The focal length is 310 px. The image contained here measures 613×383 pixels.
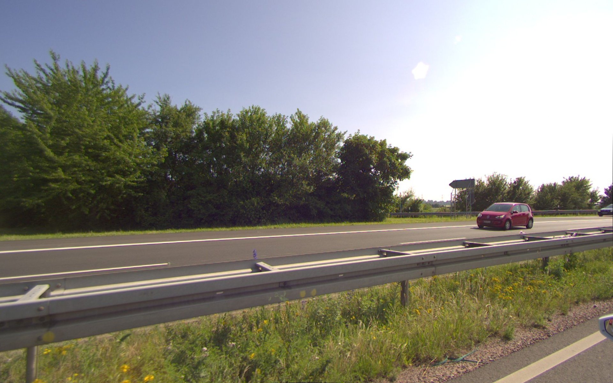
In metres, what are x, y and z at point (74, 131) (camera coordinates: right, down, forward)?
(-15.19, -3.90, 20.35)

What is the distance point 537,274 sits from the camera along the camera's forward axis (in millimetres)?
5313

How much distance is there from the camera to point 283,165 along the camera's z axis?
23.3m

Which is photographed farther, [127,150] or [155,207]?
[155,207]

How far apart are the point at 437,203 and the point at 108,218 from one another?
43566 millimetres

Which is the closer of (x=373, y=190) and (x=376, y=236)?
(x=376, y=236)

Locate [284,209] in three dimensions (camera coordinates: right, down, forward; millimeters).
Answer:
(-1675, 1005, 21355)

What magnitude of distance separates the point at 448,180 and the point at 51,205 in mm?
33423

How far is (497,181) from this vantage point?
43.5m

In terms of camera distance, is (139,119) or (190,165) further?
(190,165)

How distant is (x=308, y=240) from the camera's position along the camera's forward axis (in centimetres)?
1158

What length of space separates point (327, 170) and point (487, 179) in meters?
33.9

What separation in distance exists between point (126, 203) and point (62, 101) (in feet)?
24.8

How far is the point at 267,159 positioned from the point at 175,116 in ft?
27.9

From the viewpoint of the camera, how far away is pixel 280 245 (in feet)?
34.2

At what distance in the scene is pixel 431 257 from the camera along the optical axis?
4.14 metres

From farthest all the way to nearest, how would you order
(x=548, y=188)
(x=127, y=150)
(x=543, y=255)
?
1. (x=548, y=188)
2. (x=127, y=150)
3. (x=543, y=255)

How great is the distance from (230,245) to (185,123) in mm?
17683

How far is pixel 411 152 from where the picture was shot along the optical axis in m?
24.2

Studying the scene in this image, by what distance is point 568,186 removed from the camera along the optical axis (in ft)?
153

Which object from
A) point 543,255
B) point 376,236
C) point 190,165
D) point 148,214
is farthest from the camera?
point 190,165

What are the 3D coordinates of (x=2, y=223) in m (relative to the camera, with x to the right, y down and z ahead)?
(-26.17, 2.46, 26.80)

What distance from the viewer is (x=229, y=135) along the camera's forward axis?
2314 centimetres
